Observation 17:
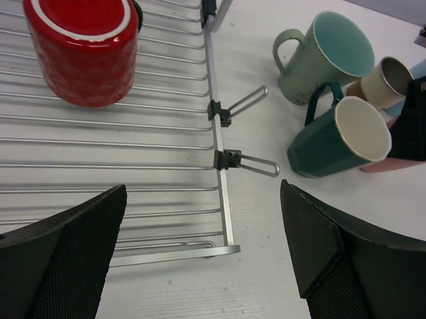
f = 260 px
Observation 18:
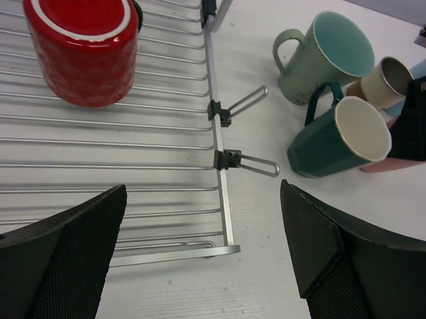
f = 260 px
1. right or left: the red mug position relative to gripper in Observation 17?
left
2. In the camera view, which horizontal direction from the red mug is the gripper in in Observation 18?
right
